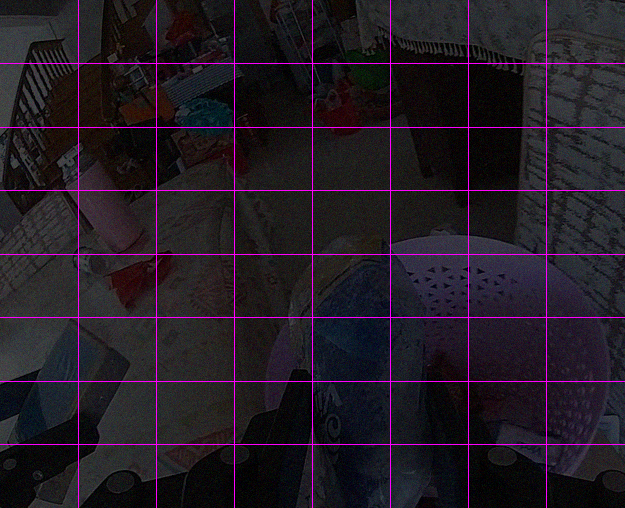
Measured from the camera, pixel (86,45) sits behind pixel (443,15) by 2925 mm.
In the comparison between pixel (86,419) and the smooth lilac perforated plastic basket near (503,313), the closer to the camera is pixel (86,419).
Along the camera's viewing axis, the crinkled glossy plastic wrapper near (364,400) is 89 mm out.
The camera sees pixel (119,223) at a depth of 562 mm.
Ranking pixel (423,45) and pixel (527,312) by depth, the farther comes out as pixel (423,45).
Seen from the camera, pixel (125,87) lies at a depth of 2564 mm.
